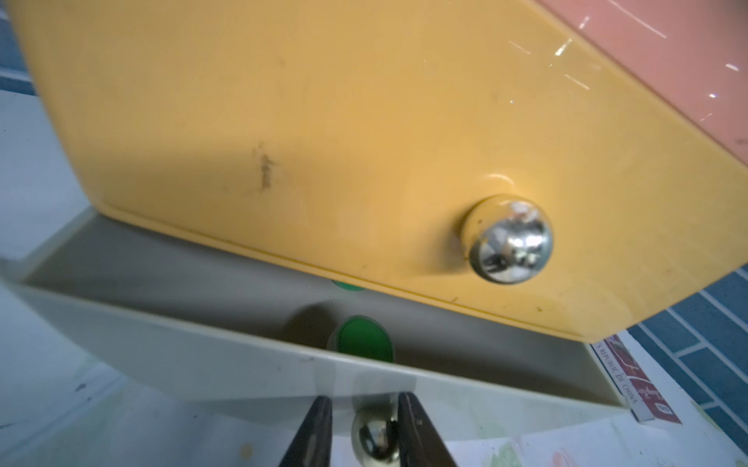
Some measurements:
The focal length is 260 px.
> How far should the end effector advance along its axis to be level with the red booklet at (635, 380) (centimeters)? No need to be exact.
14 cm.
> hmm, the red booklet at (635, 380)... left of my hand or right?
Right.
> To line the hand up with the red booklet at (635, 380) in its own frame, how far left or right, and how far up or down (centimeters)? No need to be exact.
Right 30 cm, down 16 cm.
